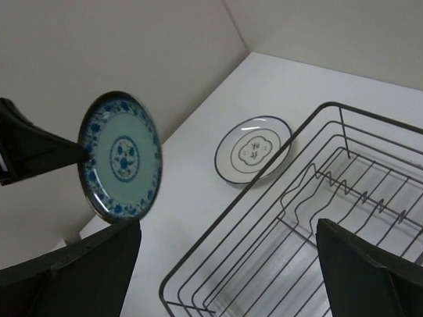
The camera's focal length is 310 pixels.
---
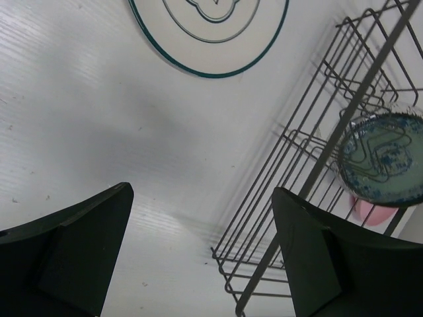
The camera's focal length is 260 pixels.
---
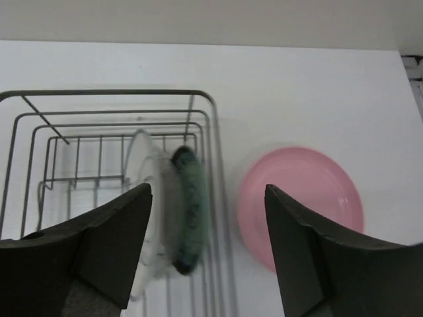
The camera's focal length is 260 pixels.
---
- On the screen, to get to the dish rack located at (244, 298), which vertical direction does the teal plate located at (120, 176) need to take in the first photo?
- Down.
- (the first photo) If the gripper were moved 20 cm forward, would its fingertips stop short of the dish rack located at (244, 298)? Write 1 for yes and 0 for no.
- 0
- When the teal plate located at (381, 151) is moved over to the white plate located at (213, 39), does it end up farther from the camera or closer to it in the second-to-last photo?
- Closer.
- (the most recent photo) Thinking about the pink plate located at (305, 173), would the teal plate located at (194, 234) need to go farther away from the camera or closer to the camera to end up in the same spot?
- Farther.
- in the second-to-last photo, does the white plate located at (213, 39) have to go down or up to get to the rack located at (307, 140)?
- Down.
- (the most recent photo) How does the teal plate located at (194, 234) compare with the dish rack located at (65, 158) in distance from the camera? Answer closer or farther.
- Closer.
